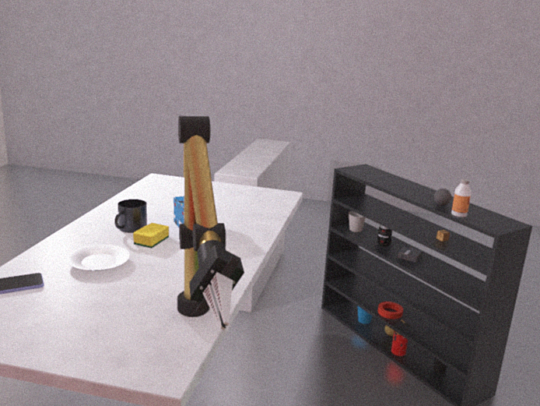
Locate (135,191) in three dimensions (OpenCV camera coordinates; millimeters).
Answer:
(-473, -41, 1952)

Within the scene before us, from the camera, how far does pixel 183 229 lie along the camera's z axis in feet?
3.736

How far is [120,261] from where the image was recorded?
1.404 metres

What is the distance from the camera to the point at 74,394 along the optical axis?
84.12 inches

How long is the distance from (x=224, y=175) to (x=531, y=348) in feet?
5.407

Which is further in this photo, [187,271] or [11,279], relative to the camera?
[11,279]

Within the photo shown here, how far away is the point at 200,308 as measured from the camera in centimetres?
91.8

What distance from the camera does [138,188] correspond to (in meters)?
1.986

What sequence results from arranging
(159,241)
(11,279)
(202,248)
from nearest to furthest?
(202,248)
(11,279)
(159,241)

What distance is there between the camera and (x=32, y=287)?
1271 millimetres

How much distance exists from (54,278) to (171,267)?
0.276 metres

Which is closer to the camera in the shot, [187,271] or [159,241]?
[187,271]

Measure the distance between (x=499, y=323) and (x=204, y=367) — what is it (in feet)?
4.705

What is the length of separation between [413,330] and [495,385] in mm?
379

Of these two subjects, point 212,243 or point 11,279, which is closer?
point 212,243

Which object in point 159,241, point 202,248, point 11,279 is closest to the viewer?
point 202,248

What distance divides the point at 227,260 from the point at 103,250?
2.172 feet

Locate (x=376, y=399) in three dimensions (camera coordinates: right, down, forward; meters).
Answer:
(0.423, 0.775, 2.192)

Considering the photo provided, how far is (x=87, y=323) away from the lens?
1155 millimetres

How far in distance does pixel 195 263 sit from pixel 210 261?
0.256 metres

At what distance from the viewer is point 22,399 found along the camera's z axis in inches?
82.64

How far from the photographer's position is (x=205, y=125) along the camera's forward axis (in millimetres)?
1091

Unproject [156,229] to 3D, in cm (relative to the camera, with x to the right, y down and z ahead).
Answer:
(-31.5, 7.4, 155.0)
